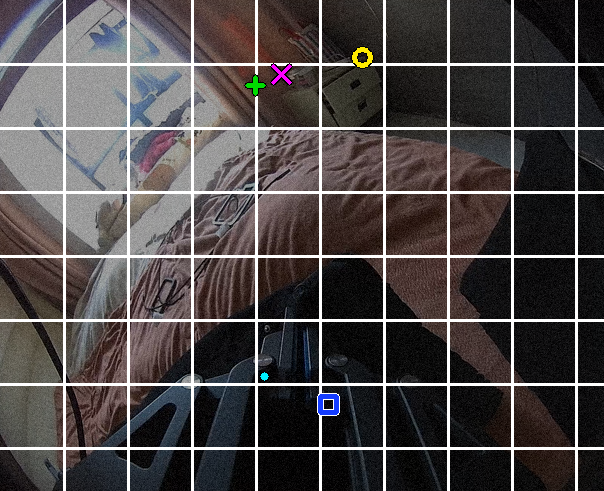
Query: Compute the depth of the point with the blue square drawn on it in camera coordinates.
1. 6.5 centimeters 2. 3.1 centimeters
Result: 1. 6.5 centimeters
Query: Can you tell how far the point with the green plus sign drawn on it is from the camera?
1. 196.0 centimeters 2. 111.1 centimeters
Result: 2. 111.1 centimeters
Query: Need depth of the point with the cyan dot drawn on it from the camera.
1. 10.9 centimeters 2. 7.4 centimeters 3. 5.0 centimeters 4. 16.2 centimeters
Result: 2. 7.4 centimeters
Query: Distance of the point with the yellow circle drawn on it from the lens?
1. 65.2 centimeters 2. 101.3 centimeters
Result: 2. 101.3 centimeters
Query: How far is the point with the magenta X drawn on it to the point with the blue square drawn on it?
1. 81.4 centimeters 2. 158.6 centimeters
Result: 2. 158.6 centimeters
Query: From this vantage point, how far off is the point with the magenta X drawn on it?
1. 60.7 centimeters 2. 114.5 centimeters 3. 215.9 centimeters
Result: 2. 114.5 centimeters
